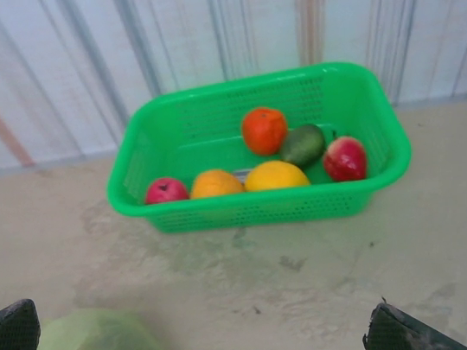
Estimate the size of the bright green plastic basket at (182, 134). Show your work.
Actual size: about 37.4 cm
Edge pixels: (109, 182), (401, 127)
Size in pixels = sqrt((401 - 109)^2 + (182 - 127)^2) = 297 px
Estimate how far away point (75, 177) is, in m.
0.664
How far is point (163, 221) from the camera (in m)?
0.463
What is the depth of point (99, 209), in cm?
58.5
